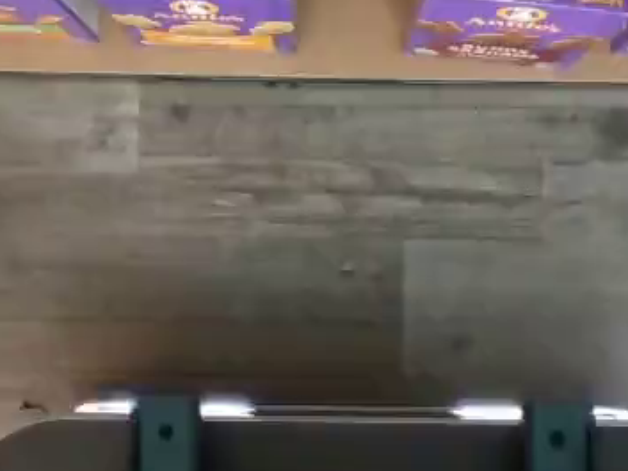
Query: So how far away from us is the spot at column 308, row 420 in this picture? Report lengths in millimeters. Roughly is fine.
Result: ~662 mm
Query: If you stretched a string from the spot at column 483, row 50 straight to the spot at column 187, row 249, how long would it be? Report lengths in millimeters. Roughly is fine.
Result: ~321 mm
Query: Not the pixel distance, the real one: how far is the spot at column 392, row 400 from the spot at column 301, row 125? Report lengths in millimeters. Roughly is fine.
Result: ~267 mm
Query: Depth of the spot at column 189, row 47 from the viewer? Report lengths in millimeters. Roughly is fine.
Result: ~903 mm
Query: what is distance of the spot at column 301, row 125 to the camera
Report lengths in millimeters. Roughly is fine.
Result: ~988 mm
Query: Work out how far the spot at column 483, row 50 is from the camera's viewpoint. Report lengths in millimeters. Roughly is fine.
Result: ~873 mm
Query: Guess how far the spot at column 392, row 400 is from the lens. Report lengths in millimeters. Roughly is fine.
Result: ~981 mm
